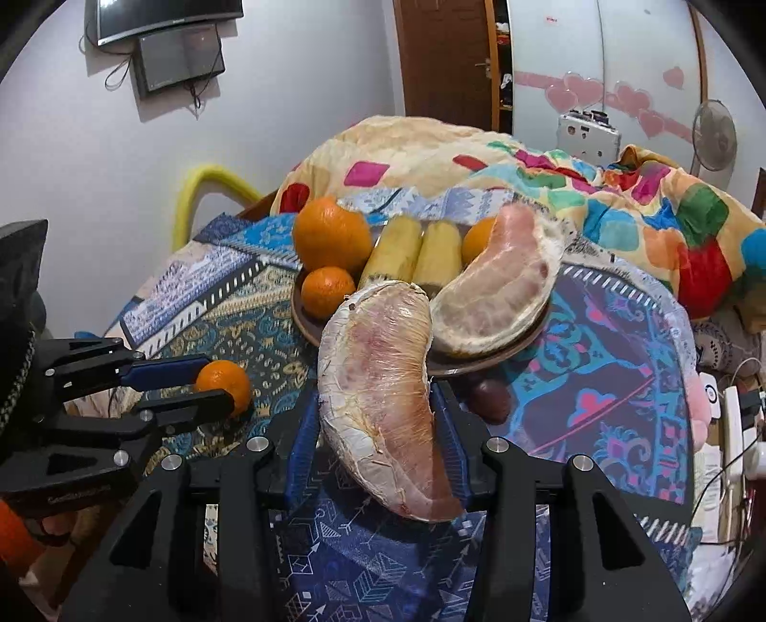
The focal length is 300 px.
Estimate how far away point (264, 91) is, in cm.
112.6
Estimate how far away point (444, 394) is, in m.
0.103
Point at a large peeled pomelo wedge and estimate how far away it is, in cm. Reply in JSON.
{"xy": [376, 415], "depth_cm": 10.2}
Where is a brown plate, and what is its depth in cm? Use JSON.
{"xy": [440, 366], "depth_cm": 15.1}
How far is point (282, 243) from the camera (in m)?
0.326
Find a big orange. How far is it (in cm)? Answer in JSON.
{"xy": [331, 234], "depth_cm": 19.7}
